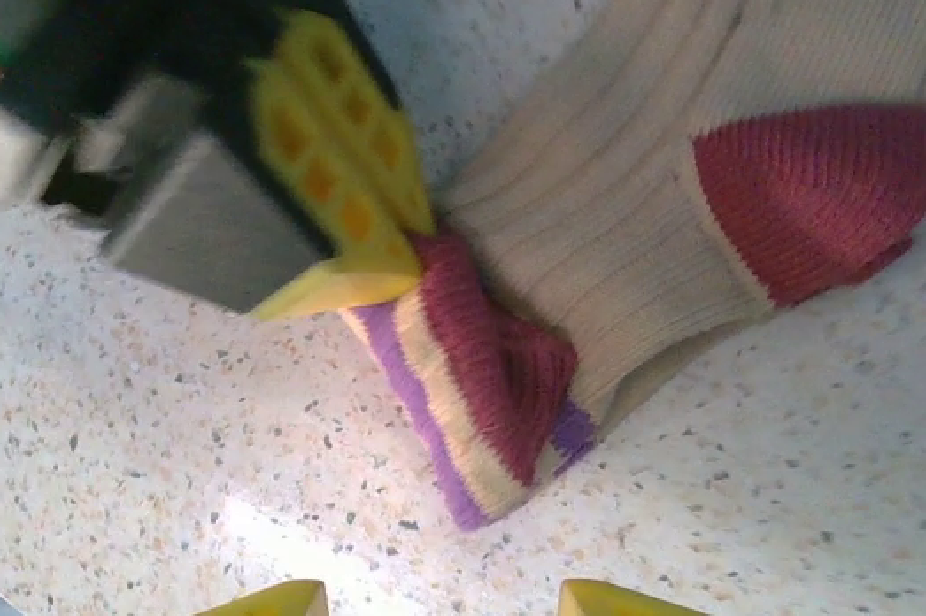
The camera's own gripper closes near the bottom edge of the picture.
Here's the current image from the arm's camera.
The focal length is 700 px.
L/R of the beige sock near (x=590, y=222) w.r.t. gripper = right
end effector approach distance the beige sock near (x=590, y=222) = 4 inches
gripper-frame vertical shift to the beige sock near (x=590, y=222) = up: 1 inch
